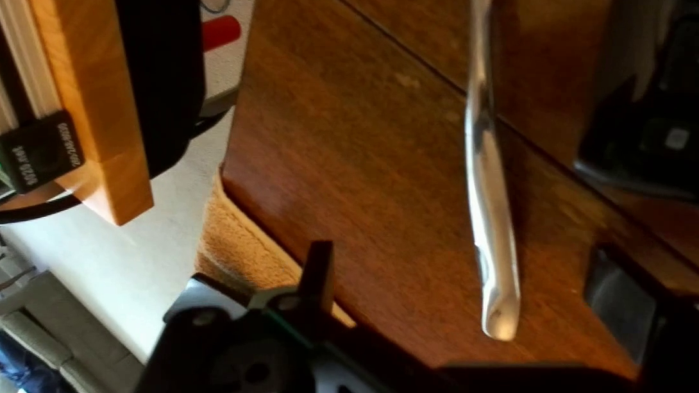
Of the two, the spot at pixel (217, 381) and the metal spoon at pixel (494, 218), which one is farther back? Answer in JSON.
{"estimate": "metal spoon at pixel (494, 218)"}
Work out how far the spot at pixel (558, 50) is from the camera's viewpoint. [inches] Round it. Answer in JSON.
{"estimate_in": 5}
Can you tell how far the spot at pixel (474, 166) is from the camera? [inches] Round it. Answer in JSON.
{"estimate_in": 6}
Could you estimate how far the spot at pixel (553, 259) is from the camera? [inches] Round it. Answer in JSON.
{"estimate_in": 7}
